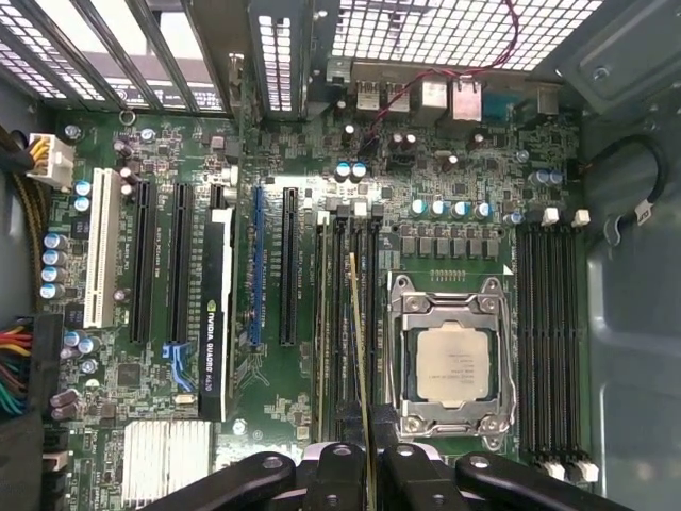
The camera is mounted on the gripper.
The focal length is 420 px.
1. So how far away from us is the CPU socket at pixel x=446, y=362 in this picture, in mm? Roughly is fine. Digits only.
243
2. What's the depth to the surface at x=669, y=115, in mm? Roughly is fine. Digits only.
206
3. What's the distance to the surface at x=610, y=76 from the camera position, in mm? Roughly is fine. Digits only.
201
4. How far away from the viewer does the surface at x=476, y=81 sit, in mm? Roughly is fine. Digits only.
235
5. Range to the surface at x=552, y=38, in mm? Roughly is fine. Digits only.
201
6. What depth does the camera see the surface at x=538, y=466 at, in mm? Roughly is fine. Digits only.
239
7. Say the depth of the surface at x=81, y=319. Measure in mm. Roughly is fine. Digits only.
226
8. How far does the surface at x=499, y=234 lie from the point of view of this shot, in mm? Roughly is fine. Digits only.
260
